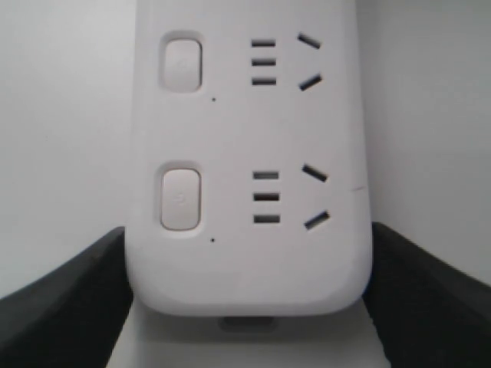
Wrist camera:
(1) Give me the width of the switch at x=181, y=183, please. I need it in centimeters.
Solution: About 1.1 centimeters across.
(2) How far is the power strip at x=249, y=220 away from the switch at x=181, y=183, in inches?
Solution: Estimated: 0.9 inches.
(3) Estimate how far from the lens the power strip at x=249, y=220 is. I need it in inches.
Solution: Approximately 4.2 inches.
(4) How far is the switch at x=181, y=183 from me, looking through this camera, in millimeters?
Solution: I'd say 110 millimeters.
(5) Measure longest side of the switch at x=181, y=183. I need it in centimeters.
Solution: It's 1.8 centimeters long.
